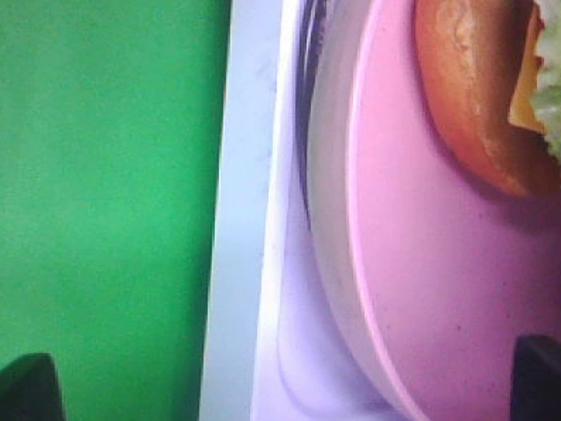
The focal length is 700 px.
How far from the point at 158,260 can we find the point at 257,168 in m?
0.053

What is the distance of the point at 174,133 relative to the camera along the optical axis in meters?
0.237

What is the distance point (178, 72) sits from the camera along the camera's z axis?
236mm

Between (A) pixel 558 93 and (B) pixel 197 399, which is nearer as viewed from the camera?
(A) pixel 558 93

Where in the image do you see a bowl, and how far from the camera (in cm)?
(462, 277), 26.4 cm

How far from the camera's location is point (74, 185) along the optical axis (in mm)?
216

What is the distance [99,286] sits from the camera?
0.739 feet

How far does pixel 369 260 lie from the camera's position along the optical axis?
22.8 cm

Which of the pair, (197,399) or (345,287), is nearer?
(345,287)

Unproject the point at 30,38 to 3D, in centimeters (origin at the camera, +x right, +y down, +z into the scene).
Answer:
(-7.1, -4.9, 20.3)

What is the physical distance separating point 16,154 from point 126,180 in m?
0.036

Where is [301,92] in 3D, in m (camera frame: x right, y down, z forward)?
(0.006, -0.034, 0.204)

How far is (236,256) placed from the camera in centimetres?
21.8

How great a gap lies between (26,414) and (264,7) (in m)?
0.142

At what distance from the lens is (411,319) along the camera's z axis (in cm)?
24.5

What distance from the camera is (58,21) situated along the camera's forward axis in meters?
0.207
